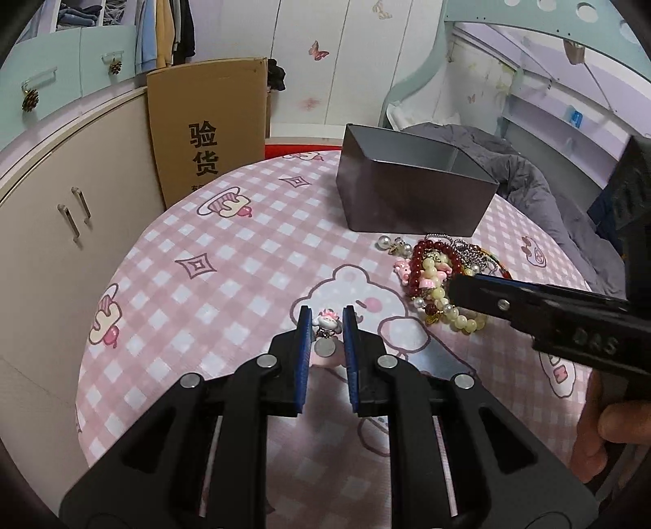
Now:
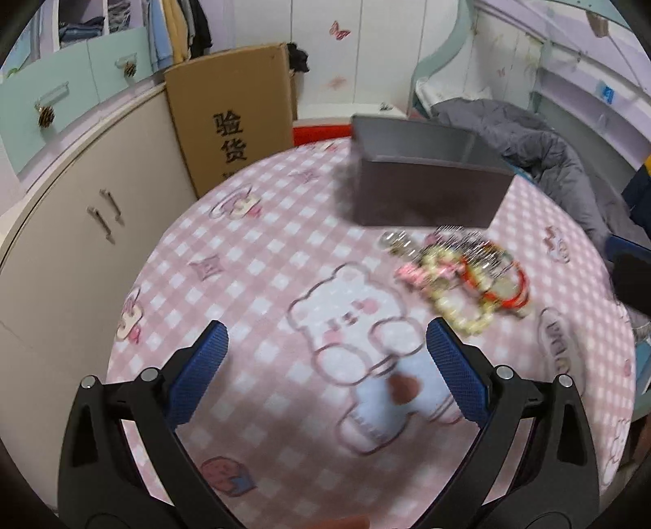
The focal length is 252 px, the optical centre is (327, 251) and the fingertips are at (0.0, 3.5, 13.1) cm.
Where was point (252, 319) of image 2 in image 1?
[251, 319]
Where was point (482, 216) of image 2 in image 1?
[466, 225]
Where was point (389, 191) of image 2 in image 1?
[383, 197]
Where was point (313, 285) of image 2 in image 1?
[314, 284]
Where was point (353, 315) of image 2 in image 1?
[358, 313]
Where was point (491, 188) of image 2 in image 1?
[476, 197]
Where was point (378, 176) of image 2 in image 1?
[377, 178]
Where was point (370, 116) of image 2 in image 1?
[363, 126]
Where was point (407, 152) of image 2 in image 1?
[401, 160]
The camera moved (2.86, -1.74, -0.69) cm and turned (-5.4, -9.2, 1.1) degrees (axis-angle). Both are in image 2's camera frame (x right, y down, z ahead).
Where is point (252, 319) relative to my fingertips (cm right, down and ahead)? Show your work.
Match in image 1: (251, 319)
Lens distortion: small
Without the rotation = (251, 319) rotated by (5.4, 9.2, -1.1) degrees = (296, 293)
Shift in x = 296 − 252 = 44 px
Pixels from centre = 296 − 327 = -31 px
Depth = (focal length × move right − pixels from centre × move ahead) / shift = (252 × 2.86 − (-31) × (-0.69)) / 44 = (720.72 − 21.39) / 44 = 699.33 / 44 = 15.9 cm
Right of the camera ≈ -5.1 cm
Down from the camera ≈ 4.5 cm
From the fingertips = (right, down, depth) − fingertips = (-5.1, 4.5, 15.9) − (0.0, 3.5, 13.1) = (-5.1, 1.0, 2.8) cm
Would closing now pinch that exact spot? no
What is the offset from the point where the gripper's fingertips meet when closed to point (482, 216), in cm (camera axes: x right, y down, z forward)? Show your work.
Match in image 1: (466, 225)
Lens distortion: too large to triangulate
Depth ≈ 20.6 cm
Right of the camera ≈ 14.8 cm
Down from the camera ≈ -3.3 cm
From the fingertips = (right, down, depth) − fingertips = (14.8, -3.3, 20.6) − (0.0, 3.5, 13.1) = (14.8, -6.8, 7.5) cm
Would closing now pinch that exact spot? no
